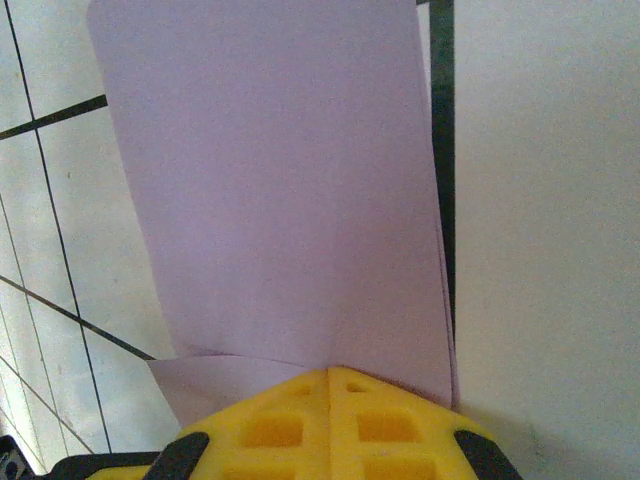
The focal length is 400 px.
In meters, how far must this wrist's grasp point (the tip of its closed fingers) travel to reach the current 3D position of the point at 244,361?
0.031

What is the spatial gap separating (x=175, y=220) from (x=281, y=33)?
65mm

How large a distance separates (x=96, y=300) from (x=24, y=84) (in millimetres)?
106

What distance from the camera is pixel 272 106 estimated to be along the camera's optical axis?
86 millimetres

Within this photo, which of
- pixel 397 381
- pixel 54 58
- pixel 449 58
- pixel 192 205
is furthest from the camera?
pixel 54 58

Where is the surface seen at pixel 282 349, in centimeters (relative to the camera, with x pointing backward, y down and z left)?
(-10.2, 2.7, 1.0)

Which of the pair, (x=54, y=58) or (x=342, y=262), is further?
(x=54, y=58)

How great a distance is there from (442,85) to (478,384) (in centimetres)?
5.1

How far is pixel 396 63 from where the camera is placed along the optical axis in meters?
0.066

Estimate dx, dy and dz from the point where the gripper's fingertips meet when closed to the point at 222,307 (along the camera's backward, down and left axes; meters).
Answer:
(-0.022, -0.016, 0.030)

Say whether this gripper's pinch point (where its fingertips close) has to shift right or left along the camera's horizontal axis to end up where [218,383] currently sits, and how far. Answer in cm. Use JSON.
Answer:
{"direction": "left", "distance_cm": 3.3}

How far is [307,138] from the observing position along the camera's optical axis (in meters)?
0.082

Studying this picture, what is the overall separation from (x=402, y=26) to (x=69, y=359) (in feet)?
0.858

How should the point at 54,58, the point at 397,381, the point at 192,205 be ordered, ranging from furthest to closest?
the point at 54,58 > the point at 192,205 > the point at 397,381

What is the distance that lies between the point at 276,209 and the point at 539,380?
0.202ft

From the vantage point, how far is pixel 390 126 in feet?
0.228

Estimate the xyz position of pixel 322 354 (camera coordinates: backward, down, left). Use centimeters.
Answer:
(-9.3, 2.6, -0.1)

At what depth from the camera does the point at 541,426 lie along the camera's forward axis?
6.4 centimetres

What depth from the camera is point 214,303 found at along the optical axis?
11.7 cm

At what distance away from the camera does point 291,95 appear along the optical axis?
82mm

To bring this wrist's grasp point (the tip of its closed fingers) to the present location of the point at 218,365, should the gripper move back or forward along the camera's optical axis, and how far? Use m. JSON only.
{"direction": "forward", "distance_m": 0.027}

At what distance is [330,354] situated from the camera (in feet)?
0.299

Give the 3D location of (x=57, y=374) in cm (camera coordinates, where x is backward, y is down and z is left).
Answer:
(-26.5, 8.8, 17.8)

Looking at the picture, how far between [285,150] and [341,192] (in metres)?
0.017

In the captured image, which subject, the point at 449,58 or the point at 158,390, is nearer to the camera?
the point at 449,58

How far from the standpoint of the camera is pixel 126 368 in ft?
0.588

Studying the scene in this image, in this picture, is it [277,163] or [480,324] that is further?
[277,163]
